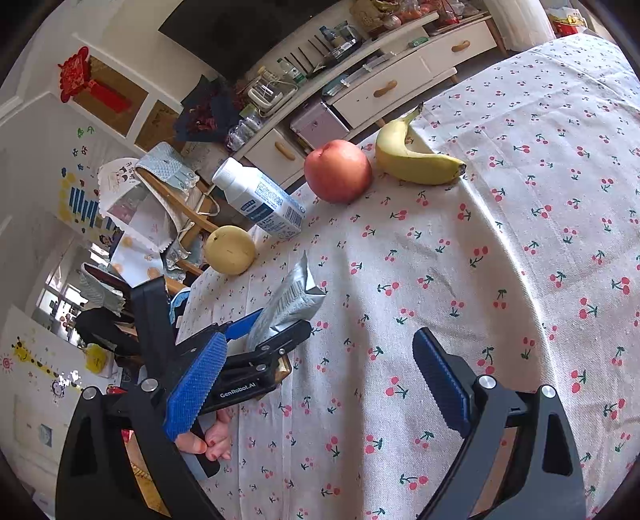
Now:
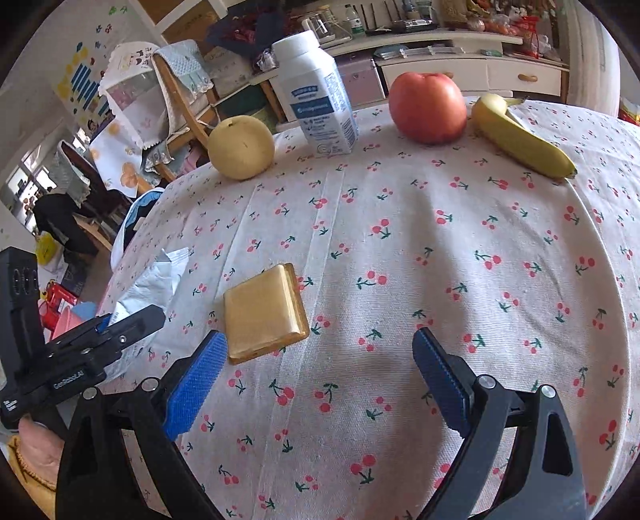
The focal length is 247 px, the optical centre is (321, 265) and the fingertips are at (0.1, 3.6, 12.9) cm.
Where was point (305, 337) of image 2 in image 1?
[290, 372]
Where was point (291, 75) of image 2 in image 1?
[233, 199]
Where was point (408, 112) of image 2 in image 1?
[322, 188]
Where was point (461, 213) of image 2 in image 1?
[369, 257]
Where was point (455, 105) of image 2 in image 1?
[352, 164]
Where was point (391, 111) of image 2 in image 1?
[312, 189]
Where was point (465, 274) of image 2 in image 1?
[368, 307]
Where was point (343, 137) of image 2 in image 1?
[290, 223]
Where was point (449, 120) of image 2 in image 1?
[351, 179]
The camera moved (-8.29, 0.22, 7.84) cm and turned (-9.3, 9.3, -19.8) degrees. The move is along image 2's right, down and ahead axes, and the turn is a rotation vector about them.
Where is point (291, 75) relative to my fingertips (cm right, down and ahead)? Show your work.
Match in image 1: (233, 199)
Lens distortion: large, but it mostly cancels out here
Corrected for the turn = (233, 199) rotated by (9.3, -9.3, 19.8) degrees = (217, 110)
Shift in x = 217 - 291 = -74 px
Pixels from centre = 217 - 321 = -104 px
Depth = (focal length * move right - pixels from centre * move ahead) / shift = (247 * (-8.29) - (-104) * 7.84) / (-74) = (-2047.63 - (-815.36)) / (-74) = -1232.27 / (-74) = 16.7 cm
Right of the camera: about -2.6 cm
Down from the camera: about -16.4 cm
From the fingertips = (right, down, depth) - fingertips = (-2.6, -16.4, 16.7) - (0.1, 3.6, 12.9) = (-2.7, -20.0, 3.8) cm
Between the fingers? no
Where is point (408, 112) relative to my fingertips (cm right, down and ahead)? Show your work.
Match in image 1: (322, 188)
Lens distortion: too large to triangulate
Depth: about 17.9 cm
Right of the camera: about 7.7 cm
Down from the camera: about -13.5 cm
From the fingertips = (right, down, depth) - fingertips = (7.7, -13.5, 17.9) - (0.1, 3.6, 12.9) = (7.6, -17.1, 5.0) cm
Between the fingers? no
